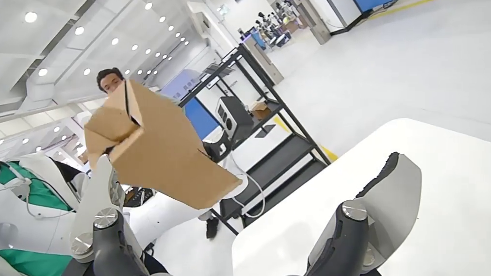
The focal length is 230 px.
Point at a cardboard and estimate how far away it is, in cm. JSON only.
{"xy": [157, 151], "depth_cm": 23.7}
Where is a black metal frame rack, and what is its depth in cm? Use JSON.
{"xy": [298, 146], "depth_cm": 149.0}
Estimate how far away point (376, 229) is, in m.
0.081
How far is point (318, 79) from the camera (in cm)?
337.0
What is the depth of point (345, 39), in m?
3.896
